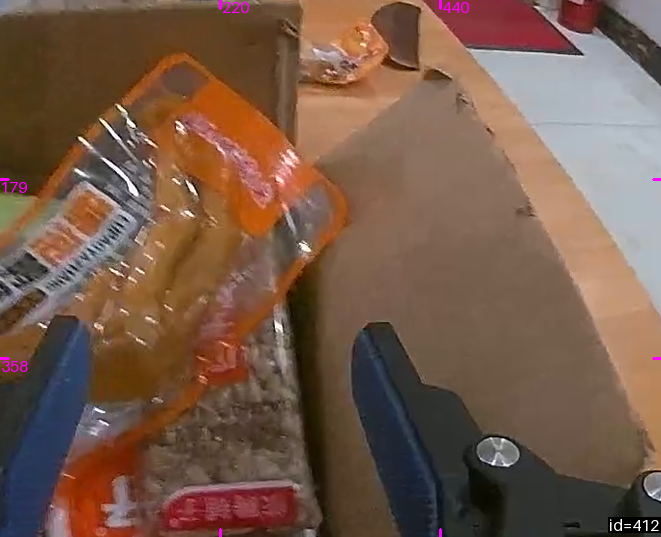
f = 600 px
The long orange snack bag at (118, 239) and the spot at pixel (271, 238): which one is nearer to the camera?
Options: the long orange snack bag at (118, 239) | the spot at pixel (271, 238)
the long orange snack bag at (118, 239)
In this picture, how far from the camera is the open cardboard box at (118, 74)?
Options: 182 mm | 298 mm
182 mm
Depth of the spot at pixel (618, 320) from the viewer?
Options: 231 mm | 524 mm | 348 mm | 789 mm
348 mm
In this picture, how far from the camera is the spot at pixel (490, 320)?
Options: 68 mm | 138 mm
138 mm
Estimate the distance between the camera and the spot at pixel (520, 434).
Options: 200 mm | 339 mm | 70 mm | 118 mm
118 mm
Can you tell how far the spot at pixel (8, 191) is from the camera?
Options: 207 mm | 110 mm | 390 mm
207 mm
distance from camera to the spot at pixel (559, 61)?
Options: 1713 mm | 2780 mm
1713 mm
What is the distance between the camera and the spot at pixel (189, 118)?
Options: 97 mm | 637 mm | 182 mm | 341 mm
182 mm
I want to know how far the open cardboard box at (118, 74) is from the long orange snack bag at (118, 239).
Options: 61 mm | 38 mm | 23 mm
61 mm
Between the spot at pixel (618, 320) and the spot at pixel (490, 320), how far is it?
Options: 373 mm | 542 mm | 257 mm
257 mm
